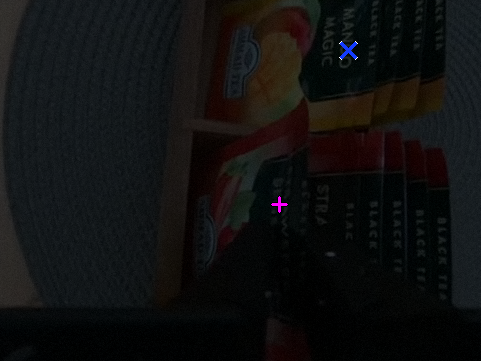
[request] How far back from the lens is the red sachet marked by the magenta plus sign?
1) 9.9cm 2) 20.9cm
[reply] 1
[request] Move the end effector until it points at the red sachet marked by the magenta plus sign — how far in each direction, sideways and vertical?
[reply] Left by 0.2cm; up by 1.1cm
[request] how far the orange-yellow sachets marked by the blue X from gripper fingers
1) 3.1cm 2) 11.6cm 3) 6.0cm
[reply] 3
